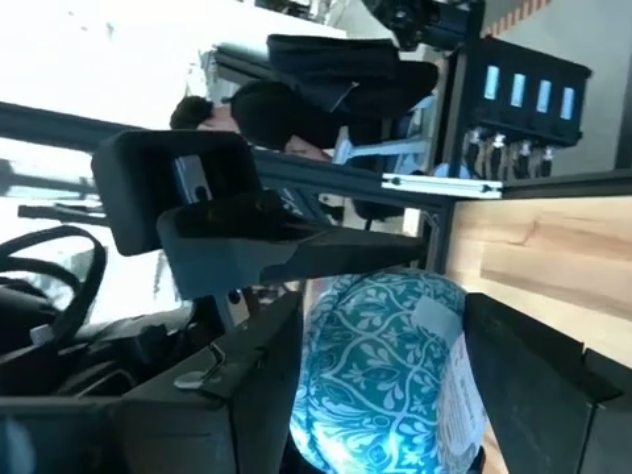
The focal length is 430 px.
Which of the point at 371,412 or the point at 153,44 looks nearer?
the point at 371,412

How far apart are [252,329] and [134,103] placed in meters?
3.783

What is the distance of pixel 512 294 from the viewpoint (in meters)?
0.457

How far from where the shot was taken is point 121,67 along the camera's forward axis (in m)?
3.371

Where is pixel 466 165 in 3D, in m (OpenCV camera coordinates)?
(0.225, -0.107, 0.620)

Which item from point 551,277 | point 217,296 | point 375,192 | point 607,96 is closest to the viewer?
point 217,296

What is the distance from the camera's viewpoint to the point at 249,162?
0.184 metres

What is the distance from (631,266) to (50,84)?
11.843 ft

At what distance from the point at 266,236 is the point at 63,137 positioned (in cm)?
48.1

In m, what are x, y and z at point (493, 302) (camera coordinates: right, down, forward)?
(0.040, 0.015, 0.092)

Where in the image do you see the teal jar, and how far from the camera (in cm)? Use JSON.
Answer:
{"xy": [379, 369], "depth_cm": 9.5}

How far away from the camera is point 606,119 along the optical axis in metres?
1.526

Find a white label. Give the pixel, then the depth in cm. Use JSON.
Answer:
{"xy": [449, 335], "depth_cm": 9.9}

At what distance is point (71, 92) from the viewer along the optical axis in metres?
3.191

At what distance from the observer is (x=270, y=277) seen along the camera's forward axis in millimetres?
142

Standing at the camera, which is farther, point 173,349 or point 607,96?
point 607,96

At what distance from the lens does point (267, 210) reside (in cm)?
17.5

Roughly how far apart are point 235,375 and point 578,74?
0.754m

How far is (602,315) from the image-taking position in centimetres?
33.2
